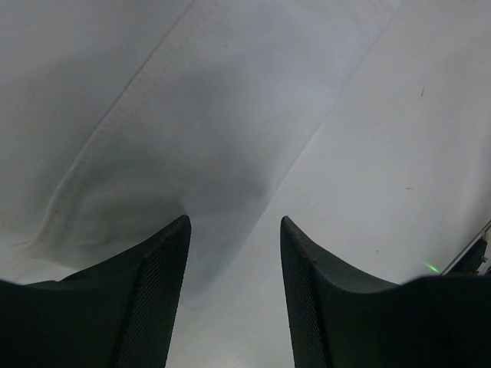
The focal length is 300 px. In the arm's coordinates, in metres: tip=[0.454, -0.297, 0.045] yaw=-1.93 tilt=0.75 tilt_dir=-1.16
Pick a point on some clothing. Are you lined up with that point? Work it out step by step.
Clothing: pixel (199, 115)
Going straight down, the gripper lands at: (210, 202)
Error right in the image ≈ -0.005 m
Error up in the image ≈ 0.048 m
Image right, in the arm's axes = (cos(yaw), sin(yaw)) = (cos(-1.93), sin(-1.93)) = (-0.352, -0.936)
Image up, in the arm's axes = (-sin(yaw), cos(yaw)) = (0.936, -0.352)
Move = error right × image right + error up × image up = -0.005 × (-0.352, -0.936) + 0.048 × (0.936, -0.352) = (0.047, -0.012) m
New position = tip + move = (0.454, -0.297) + (0.047, -0.012) = (0.501, -0.309) m
Distance to move = √(0.047² + (-0.012)²) = 0.049 m
Lined up (within 0.02 m)? 0.049 ≥ 0.02, so no
